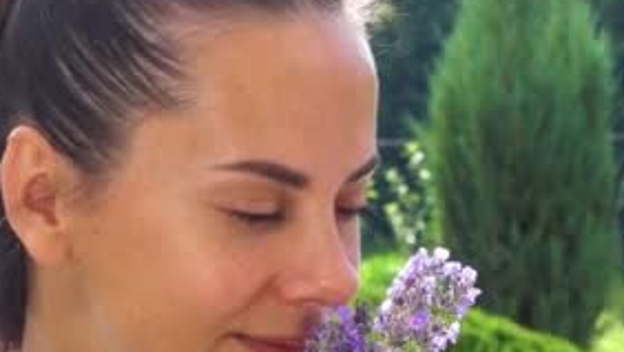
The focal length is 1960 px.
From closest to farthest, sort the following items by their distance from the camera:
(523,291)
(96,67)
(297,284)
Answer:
(297,284) < (96,67) < (523,291)

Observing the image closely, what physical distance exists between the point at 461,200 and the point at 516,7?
121 cm

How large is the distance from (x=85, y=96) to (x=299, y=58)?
0.66 feet

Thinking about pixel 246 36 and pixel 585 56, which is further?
pixel 585 56

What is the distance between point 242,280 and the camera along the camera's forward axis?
3.98 feet

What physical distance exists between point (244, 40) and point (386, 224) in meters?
18.6

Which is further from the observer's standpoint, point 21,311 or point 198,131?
point 21,311

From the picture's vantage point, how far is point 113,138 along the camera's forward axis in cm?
135

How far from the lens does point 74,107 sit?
4.61 ft

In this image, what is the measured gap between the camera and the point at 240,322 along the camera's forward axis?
1226 millimetres

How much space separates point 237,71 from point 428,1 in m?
22.9

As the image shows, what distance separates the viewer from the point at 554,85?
11.7 meters

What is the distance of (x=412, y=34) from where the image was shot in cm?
2379

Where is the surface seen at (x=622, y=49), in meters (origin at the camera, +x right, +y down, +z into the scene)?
(3.84, -1.56, 24.49)

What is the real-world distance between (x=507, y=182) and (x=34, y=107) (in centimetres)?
1042

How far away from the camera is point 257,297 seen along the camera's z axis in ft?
3.98

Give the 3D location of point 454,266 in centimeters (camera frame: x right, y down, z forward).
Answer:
(7, 5, 101)

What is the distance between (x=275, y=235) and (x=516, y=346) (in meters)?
3.93

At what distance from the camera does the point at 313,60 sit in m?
1.26

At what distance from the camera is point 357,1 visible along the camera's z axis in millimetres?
1443

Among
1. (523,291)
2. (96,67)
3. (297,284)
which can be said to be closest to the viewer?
(297,284)

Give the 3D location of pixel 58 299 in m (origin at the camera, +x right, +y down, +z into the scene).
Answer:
(-0.19, 0.10, 1.50)

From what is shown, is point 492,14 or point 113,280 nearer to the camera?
point 113,280
